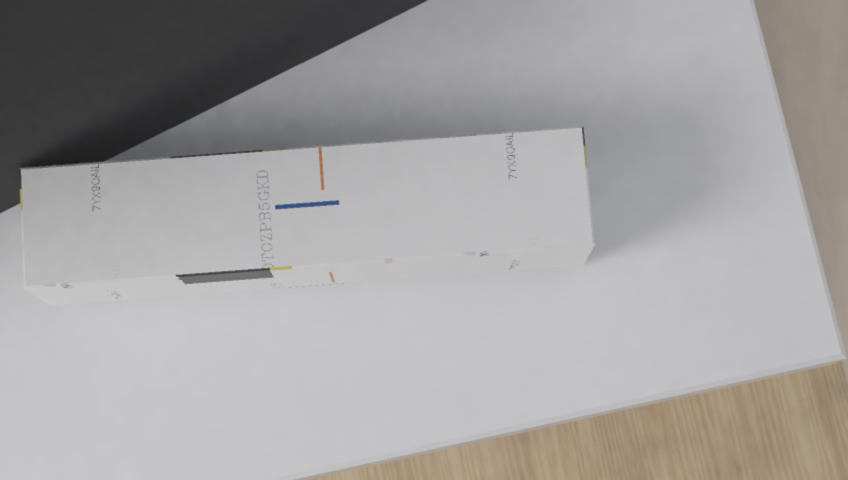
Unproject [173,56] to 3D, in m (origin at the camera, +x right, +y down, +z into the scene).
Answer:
(-0.083, -0.060, 0.564)

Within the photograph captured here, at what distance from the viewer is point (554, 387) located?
0.622 m

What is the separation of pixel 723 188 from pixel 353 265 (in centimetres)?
14.6

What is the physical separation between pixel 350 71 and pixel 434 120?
0.120ft

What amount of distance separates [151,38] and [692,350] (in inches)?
8.98

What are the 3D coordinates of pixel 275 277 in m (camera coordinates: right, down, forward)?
(-0.052, 0.013, 0.601)

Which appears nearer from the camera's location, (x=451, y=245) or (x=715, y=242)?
(x=451, y=245)

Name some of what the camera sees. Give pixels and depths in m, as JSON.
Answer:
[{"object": "box", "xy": [306, 216], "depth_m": 0.587}]

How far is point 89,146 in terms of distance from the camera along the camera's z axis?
0.610 m

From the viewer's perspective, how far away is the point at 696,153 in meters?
0.637

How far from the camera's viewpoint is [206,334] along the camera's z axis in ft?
2.051

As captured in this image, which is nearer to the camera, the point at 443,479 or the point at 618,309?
the point at 618,309

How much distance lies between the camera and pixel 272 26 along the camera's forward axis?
1.919ft

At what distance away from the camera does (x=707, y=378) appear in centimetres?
62.3

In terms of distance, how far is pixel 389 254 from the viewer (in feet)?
1.919

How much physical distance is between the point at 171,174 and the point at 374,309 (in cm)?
9.2

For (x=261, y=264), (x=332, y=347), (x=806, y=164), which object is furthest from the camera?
(x=806, y=164)

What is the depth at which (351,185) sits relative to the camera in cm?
58.9
